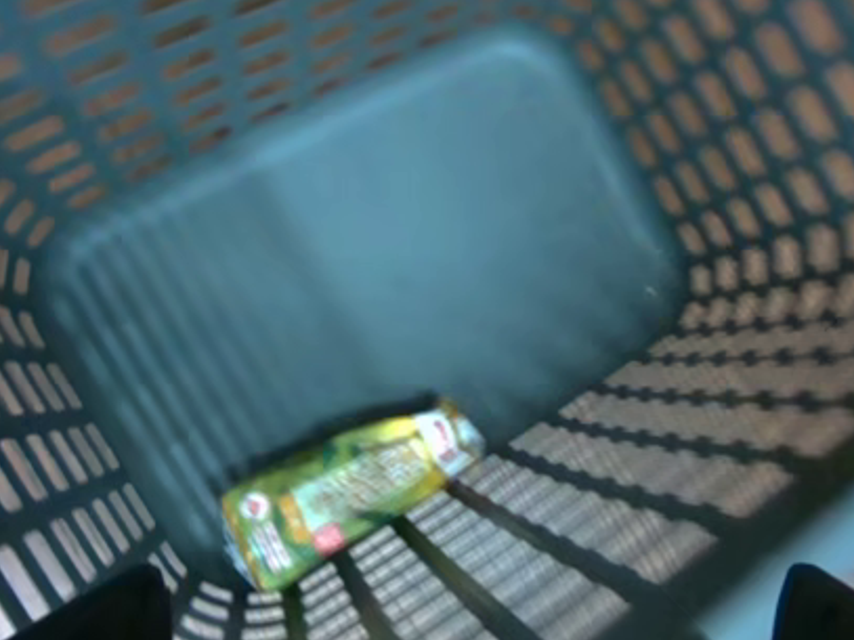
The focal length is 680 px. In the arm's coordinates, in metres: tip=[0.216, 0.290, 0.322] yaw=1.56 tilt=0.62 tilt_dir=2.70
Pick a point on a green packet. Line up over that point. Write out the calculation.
Green packet: at (305, 506)
Where the gripper would land: (312, 475)
Gap right in the image ≈ -0.004 m
Gap up in the image ≈ -0.015 m
Image right, in the arm's axes = (cos(yaw), sin(yaw)) = (cos(1.56), sin(1.56)) = (0.011, 1.000)
Image up, in the arm's axes = (-sin(yaw), cos(yaw)) = (-1.000, 0.011)
Move = gap right · image right + gap up · image up = -0.004 · (0.011, 1.000) + (-0.015) · (-1.000, 0.011) = (0.015, -0.004) m
Target = tip + move = (0.216, 0.290) + (0.015, -0.004) = (0.231, 0.286) m
Length of the move = √(0.015² + (-0.004)²) = 0.016 m
Lined up before the move (within 0.02 m)? 0.016 < 0.02, so yes
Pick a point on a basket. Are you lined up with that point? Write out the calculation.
Basket: at (697, 219)
Where the gripper would land: (312, 475)
Gap right in the image ≈ 0.231 m
Gap up in the image ≈ 0.156 m
Image right, in the arm's axes = (cos(yaw), sin(yaw)) = (cos(1.56), sin(1.56)) = (0.011, 1.000)
Image up, in the arm's axes = (-sin(yaw), cos(yaw)) = (-1.000, 0.011)
Move = gap right · image right + gap up · image up = 0.231 · (0.011, 1.000) + 0.156 · (-1.000, 0.011) = (-0.153, 0.233) m
Target = tip + move = (0.216, 0.290) + (-0.153, 0.233) = (0.063, 0.523) m
Length of the move = √((-0.153)² + 0.233²) = 0.279 m
Lined up (within 0.02 m)? 0.279 ≥ 0.02, so no
